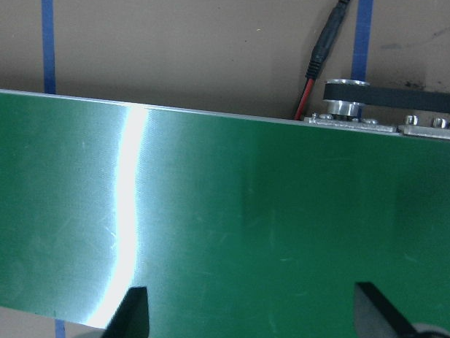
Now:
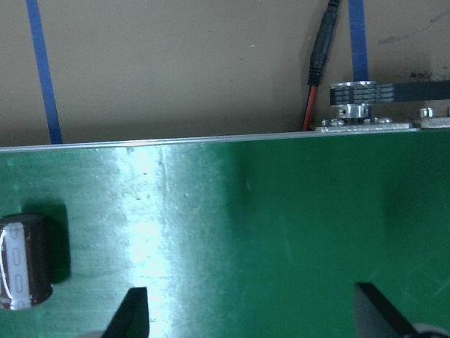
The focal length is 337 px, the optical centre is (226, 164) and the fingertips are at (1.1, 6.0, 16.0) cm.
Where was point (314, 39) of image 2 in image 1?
[319, 33]
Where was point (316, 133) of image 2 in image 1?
[305, 123]
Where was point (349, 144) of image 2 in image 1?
[335, 139]
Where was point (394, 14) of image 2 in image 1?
[400, 21]
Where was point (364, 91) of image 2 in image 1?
[357, 91]
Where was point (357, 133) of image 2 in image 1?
[342, 128]
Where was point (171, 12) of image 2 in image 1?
out of view
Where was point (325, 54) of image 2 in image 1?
[327, 49]
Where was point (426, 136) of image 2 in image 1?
[407, 141]
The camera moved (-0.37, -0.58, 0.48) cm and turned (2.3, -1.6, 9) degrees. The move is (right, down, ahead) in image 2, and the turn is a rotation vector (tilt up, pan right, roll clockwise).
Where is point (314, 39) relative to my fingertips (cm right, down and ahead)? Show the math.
Same point in image 1: (319, 33)
Lens distortion: small
Corrected for the turn = (319, 33) rotated by (-2.3, 1.6, -9) degrees = (307, 34)
Disparity in x = 307 - 314 = -7 px, too small to triangulate
Depth by eye ~ 24.0 cm
Right of the camera = (x - centre x) * depth / focal length = (314 - 226) * 24.0 / 337 = 6.3 cm
Down from the camera = (y - centre y) * depth / focal length = (39 - 164) * 24.0 / 337 = -8.9 cm
From the fingertips = (right, down, depth) - fingertips = (6.3, -8.9, 24.0) - (1.1, 6.0, 16.0) = (5.2, -14.9, 8.0) cm
Between the fingers? no
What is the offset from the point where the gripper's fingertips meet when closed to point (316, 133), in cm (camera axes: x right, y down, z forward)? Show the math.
Same point in image 1: (305, 123)
Lens distortion: small
Corrected for the turn = (305, 123) rotated by (-2.3, 1.6, -9) degrees = (308, 124)
Disparity in y = 124 - 133 = -9 px, too small to triangulate
Depth by eye ~ 18.4 cm
Right of the camera = (x - centre x) * depth / focal length = (316 - 226) * 18.4 / 337 = 4.9 cm
Down from the camera = (y - centre y) * depth / focal length = (133 - 164) * 18.4 / 337 = -1.7 cm
From the fingertips = (right, down, depth) - fingertips = (4.9, -1.7, 18.4) - (1.1, 6.0, 16.0) = (3.8, -7.7, 2.4) cm
Between the fingers? no
